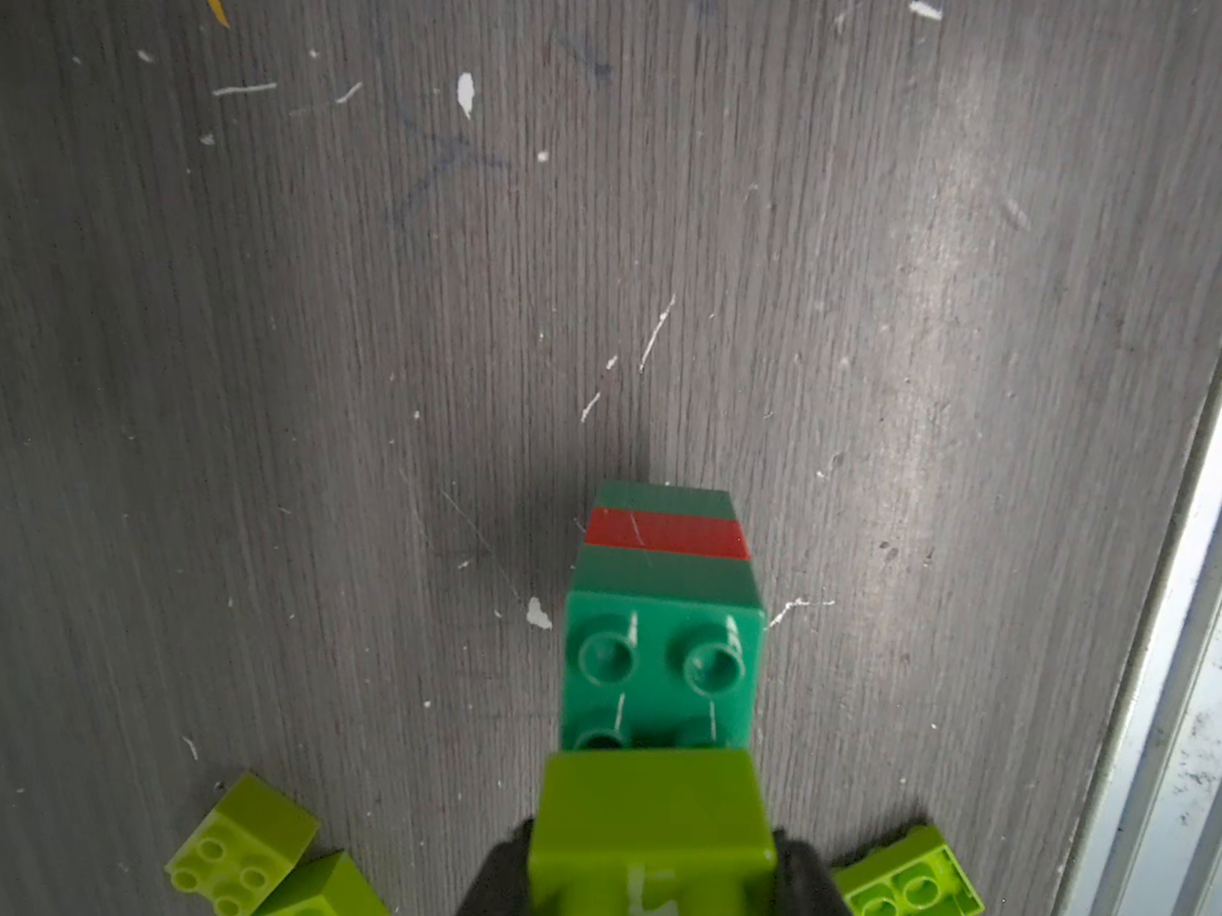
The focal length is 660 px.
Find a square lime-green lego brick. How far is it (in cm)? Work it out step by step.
Location: (246, 845)
Edges: (205, 819), (280, 881)
Apparent size = sqrt((280 - 205)^2 + (881 - 819)^2) = 97 px
True size: about 3.1 cm
Depth = focal length * true size / apparent size = 660 * 3.1 / 97 = 21.1 cm
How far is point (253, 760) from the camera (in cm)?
22.7
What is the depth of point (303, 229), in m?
0.18
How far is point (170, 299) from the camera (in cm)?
18.2
